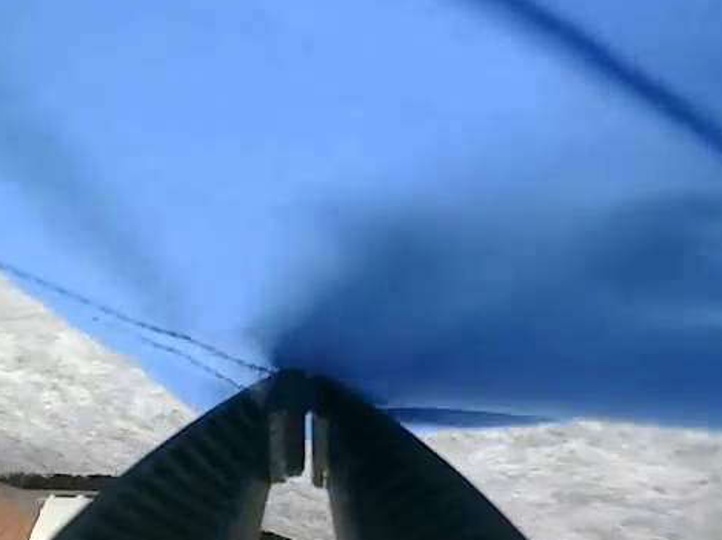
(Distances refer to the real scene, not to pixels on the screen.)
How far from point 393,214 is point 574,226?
0.072ft

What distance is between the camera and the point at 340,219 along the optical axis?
0.090m

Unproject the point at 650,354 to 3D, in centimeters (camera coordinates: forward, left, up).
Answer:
(10.0, -4.2, -1.2)

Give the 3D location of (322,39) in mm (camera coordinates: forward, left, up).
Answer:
(69, 4, 23)

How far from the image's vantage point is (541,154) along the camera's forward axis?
0.075 m

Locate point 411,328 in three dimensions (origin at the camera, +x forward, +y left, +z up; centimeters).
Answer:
(10.7, -0.8, -0.9)

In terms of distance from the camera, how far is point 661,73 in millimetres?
66

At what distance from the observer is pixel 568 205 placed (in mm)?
81

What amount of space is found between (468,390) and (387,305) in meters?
0.025

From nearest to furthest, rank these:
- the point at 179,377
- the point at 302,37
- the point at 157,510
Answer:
the point at 302,37 < the point at 157,510 < the point at 179,377

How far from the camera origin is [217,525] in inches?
3.63

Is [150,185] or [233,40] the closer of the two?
[233,40]

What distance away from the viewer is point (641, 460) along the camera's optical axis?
0.415 feet

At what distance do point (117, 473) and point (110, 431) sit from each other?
3.1 centimetres

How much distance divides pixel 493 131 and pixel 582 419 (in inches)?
2.49

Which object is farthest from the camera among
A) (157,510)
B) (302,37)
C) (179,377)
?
(179,377)

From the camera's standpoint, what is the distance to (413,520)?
0.093 m

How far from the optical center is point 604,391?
0.109 metres

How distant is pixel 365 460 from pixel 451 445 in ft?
0.119

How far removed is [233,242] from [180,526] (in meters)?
0.039

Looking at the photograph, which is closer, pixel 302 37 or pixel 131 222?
pixel 302 37

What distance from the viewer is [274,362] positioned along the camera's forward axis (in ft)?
0.403
